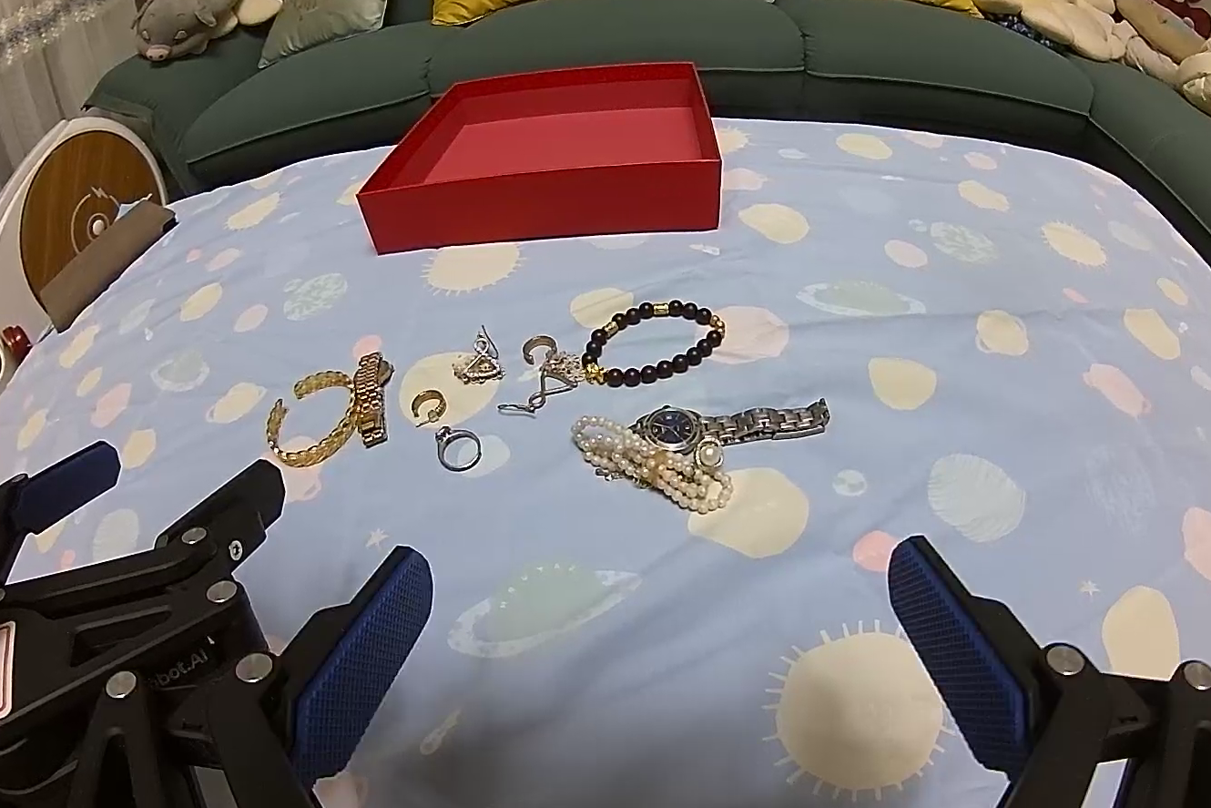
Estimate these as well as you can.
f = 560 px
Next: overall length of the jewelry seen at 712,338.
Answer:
approximately 7.5 centimetres
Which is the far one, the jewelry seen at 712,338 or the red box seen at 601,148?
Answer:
the red box
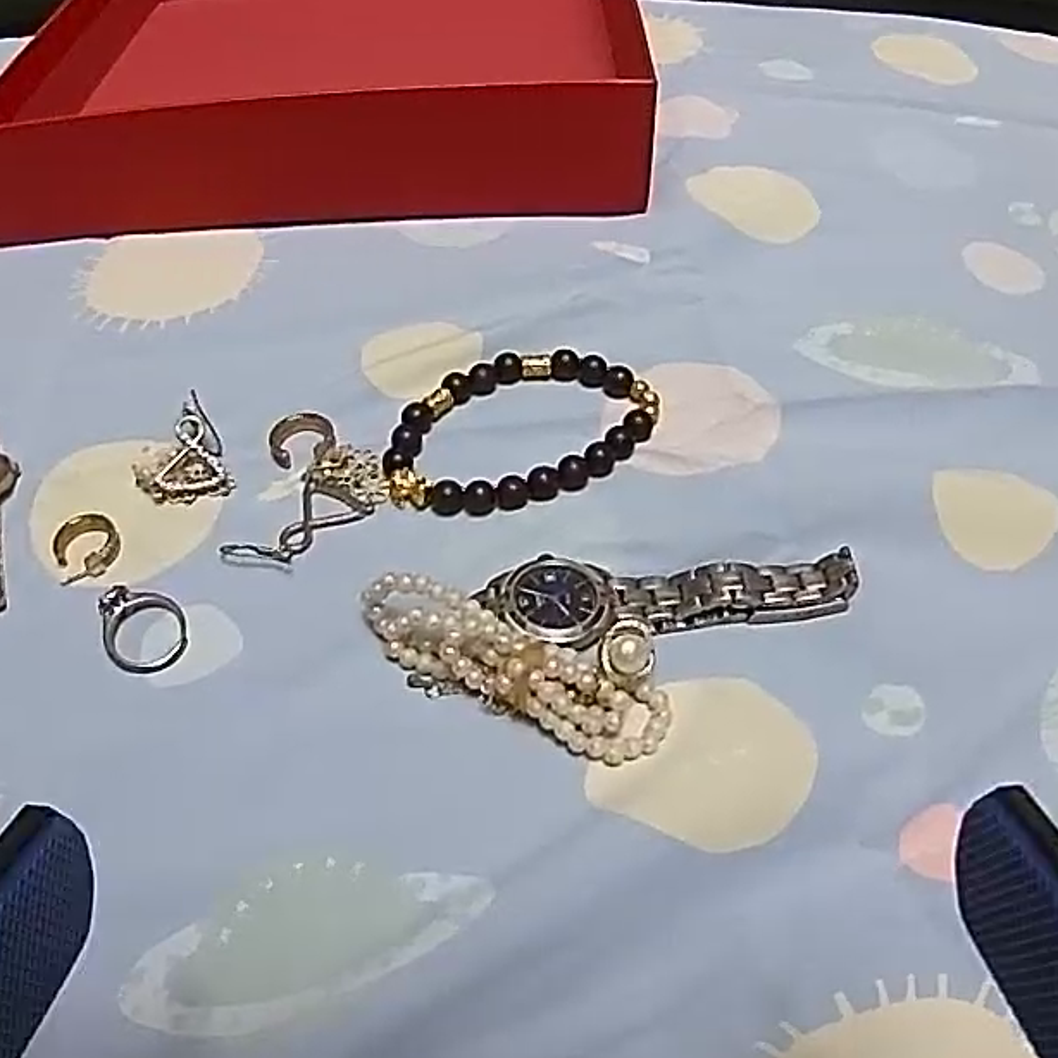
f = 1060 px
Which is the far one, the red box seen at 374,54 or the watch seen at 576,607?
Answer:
the red box
